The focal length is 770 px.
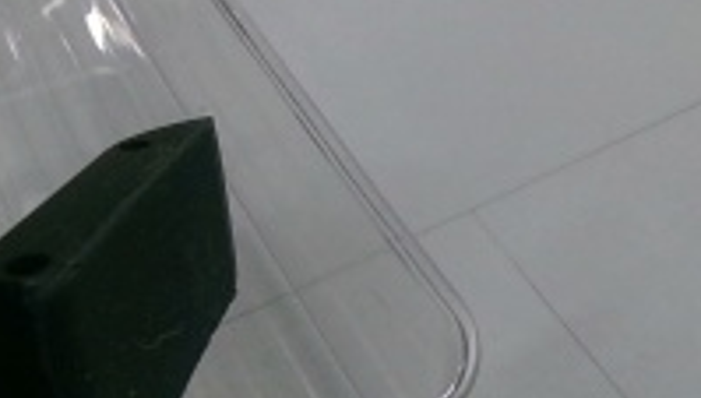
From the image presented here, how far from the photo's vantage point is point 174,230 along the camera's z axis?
9.1 centimetres

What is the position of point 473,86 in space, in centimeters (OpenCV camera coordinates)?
(3.8, -3.4, 23.2)

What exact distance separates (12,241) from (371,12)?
7.68 inches

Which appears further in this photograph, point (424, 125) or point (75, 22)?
point (75, 22)

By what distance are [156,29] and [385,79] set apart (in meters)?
0.07

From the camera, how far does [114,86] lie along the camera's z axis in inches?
9.30

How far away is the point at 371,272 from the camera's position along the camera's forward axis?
190mm

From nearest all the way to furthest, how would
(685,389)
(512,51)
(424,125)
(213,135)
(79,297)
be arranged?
(79,297) < (213,135) < (685,389) < (424,125) < (512,51)

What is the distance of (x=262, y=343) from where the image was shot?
0.586 ft

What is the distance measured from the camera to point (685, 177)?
0.21 m

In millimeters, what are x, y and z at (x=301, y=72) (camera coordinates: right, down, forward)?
(-14, -38, 238)

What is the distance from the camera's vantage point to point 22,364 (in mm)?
72

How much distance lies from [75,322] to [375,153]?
0.488 ft

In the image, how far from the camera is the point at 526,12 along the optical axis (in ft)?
0.84

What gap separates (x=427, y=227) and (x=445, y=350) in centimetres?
3.7

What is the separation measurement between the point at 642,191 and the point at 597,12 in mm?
82

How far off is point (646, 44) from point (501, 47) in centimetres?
4.9

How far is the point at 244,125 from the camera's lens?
0.22m

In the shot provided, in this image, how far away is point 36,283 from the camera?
0.229ft

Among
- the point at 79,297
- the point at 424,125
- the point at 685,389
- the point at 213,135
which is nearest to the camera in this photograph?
the point at 79,297

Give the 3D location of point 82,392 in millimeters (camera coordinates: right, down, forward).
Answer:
(-24, 18, 74)

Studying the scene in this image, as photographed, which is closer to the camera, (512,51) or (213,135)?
(213,135)

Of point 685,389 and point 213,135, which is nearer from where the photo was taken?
point 213,135
